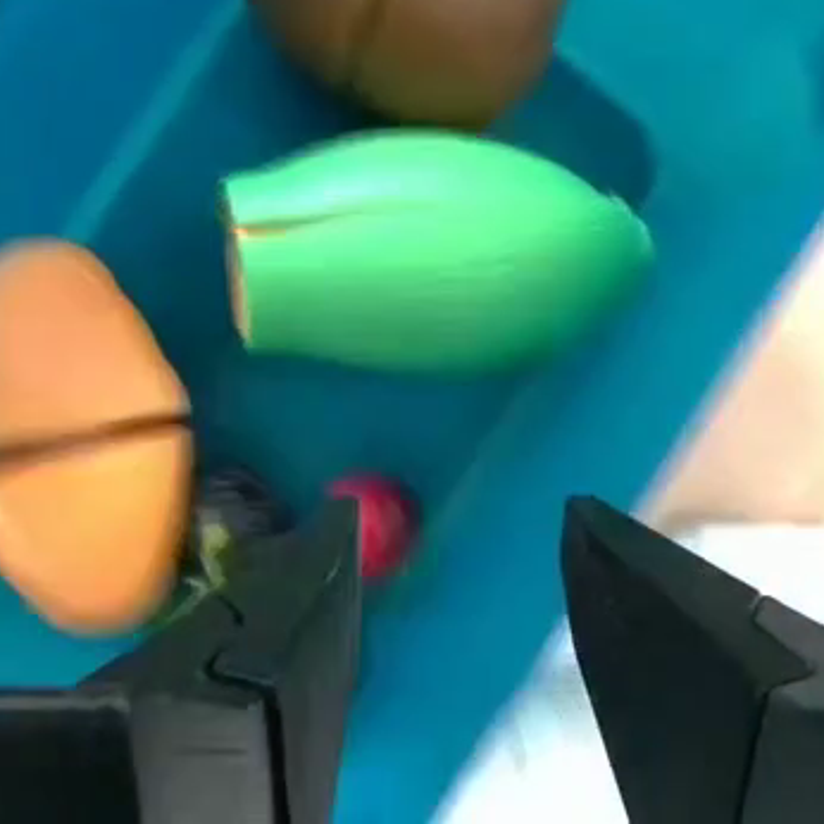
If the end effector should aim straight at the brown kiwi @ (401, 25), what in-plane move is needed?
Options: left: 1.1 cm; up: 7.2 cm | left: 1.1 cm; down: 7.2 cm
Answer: left: 1.1 cm; up: 7.2 cm
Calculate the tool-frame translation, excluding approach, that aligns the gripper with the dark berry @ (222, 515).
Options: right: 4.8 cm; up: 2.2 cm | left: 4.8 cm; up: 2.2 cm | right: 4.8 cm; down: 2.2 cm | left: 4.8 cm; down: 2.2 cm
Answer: left: 4.8 cm; down: 2.2 cm
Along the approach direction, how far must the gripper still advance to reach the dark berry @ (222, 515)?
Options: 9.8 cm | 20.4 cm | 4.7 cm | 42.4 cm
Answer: 4.7 cm
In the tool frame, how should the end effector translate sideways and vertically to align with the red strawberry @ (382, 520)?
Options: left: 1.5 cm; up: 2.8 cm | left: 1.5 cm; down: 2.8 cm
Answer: left: 1.5 cm; down: 2.8 cm
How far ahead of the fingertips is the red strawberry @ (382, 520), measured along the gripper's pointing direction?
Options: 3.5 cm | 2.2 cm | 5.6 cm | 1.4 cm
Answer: 5.6 cm
